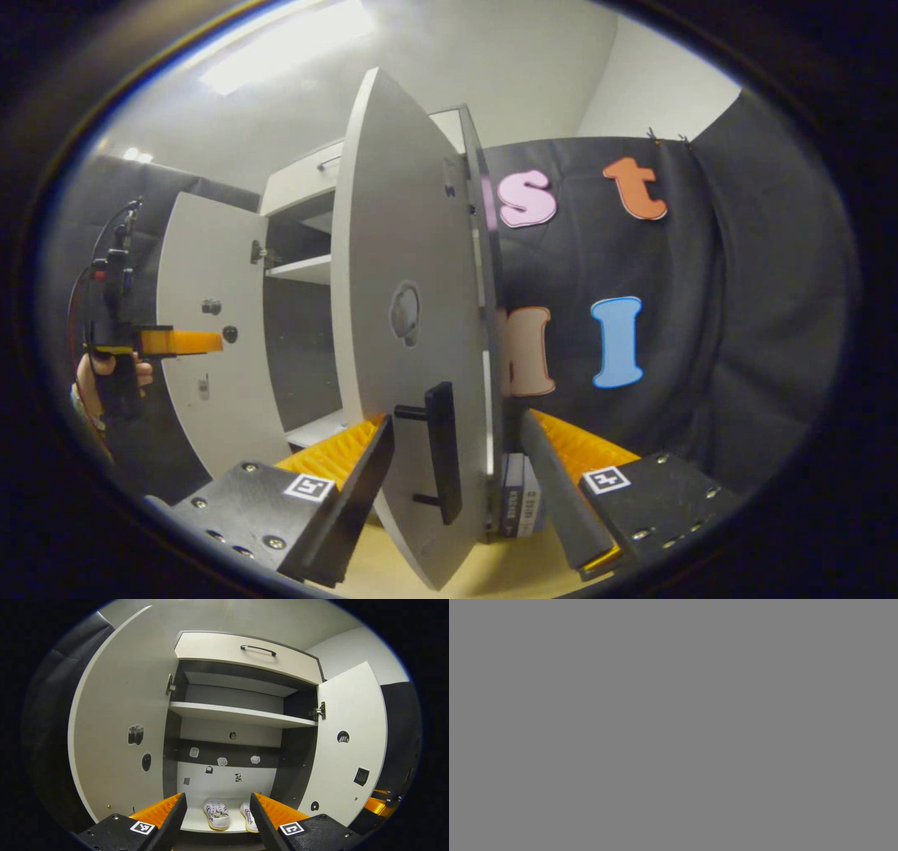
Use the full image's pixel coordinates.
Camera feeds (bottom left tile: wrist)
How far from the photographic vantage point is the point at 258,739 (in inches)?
24.05

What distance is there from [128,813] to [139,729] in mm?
156

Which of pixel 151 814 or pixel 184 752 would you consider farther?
pixel 184 752

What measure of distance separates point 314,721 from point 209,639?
0.462 m

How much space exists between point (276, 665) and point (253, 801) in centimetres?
40.8

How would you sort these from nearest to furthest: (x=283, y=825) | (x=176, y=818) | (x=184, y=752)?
1. (x=283, y=825)
2. (x=176, y=818)
3. (x=184, y=752)

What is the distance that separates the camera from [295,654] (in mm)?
374

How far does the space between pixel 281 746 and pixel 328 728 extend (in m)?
0.312

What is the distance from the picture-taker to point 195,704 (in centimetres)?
35.5

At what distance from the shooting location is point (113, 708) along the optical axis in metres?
0.115

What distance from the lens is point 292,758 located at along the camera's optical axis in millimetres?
500

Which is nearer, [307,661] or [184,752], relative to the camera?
[307,661]

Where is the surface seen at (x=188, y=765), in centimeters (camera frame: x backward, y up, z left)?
(-56.6, -20.5, 16.4)

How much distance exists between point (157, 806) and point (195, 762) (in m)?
0.498

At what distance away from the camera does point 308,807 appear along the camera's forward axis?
0.298 meters

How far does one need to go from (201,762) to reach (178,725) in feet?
0.697

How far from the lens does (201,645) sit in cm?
33.9

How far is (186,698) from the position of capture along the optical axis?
58.1 cm

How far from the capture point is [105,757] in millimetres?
99

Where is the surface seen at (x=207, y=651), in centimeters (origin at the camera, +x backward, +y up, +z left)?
(-34.0, 24.6, 4.7)

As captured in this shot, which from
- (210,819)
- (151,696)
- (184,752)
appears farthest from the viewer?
(184,752)

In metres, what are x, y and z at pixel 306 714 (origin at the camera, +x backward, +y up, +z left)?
(-0.449, 0.049, -0.313)

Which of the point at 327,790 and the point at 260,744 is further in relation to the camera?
the point at 260,744
